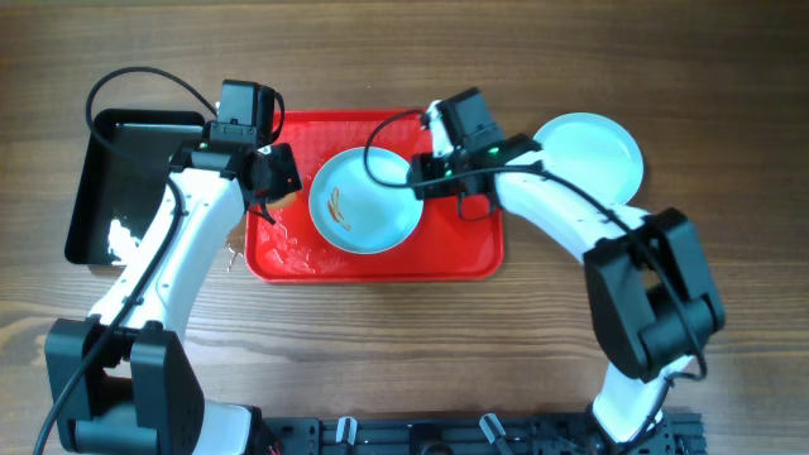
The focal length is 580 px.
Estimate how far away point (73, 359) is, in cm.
41.0
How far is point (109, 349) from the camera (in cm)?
44.8
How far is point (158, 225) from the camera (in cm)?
49.7
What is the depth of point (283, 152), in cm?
74.6
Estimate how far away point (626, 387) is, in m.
0.580
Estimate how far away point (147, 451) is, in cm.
43.5
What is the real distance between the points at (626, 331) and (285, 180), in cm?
45.9
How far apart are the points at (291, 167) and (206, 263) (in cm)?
25.9
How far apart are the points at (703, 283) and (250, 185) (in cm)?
42.6
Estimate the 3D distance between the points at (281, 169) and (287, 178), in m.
0.014
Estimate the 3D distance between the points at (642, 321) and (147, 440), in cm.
40.0
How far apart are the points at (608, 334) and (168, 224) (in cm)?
39.4
